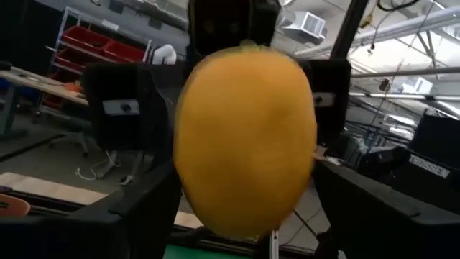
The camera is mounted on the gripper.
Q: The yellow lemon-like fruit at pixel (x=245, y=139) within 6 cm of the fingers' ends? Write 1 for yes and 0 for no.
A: 1
